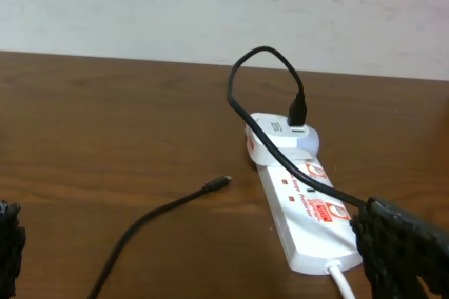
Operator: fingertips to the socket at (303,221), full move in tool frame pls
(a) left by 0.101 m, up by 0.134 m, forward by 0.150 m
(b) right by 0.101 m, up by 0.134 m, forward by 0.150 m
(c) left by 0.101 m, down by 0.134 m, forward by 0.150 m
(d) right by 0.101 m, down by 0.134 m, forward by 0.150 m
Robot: (d) right by 0.101 m, down by 0.134 m, forward by 0.150 m
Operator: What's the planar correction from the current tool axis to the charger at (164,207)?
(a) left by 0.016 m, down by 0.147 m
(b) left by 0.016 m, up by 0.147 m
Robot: (a) left by 0.016 m, down by 0.147 m
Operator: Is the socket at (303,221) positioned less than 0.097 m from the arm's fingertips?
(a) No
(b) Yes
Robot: (a) No
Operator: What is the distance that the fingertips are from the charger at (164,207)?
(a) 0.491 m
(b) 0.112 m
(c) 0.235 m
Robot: (c) 0.235 m
